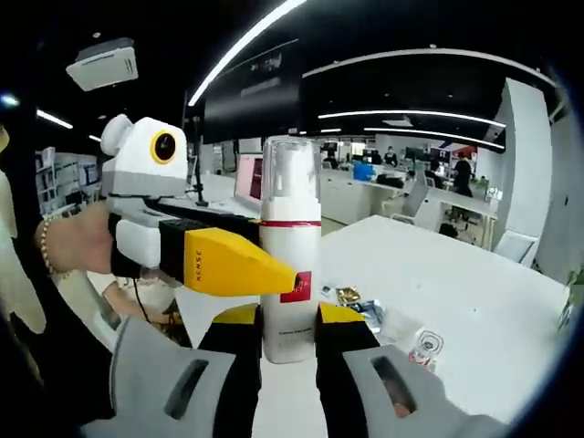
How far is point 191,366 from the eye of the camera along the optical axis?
46 mm

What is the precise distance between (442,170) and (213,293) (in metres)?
5.194

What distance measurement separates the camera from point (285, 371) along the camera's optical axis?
11.08 inches

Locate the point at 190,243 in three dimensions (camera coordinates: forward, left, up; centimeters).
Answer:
(7.3, 4.1, -1.0)

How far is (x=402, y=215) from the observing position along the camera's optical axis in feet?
5.972

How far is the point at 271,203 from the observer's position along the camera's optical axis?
0.085 meters

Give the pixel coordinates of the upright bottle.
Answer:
[291,265]

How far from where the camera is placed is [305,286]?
0.286 feet

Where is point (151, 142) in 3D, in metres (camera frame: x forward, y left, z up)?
(0.111, 0.105, 0.058)

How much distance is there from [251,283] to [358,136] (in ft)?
20.762

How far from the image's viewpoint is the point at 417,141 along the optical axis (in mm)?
4383

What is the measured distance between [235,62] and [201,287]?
3390 millimetres

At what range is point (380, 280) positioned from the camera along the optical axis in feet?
1.794

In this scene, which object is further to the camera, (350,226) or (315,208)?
(350,226)

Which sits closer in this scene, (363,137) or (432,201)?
(432,201)

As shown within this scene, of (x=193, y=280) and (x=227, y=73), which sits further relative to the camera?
(x=227, y=73)

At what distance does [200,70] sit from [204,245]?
3.521 metres

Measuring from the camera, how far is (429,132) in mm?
4113
